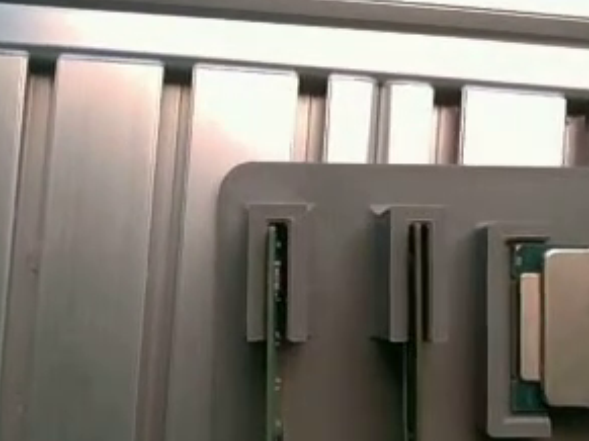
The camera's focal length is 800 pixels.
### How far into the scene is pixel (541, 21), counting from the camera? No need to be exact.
About 10 inches.

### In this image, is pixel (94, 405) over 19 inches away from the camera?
No.

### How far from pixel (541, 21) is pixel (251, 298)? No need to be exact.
About 5 inches.

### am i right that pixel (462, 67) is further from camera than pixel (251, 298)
Yes.

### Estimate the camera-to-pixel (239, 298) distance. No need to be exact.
About 9 inches.

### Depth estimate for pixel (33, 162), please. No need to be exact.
About 9 inches.

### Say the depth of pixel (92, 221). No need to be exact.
About 9 inches.

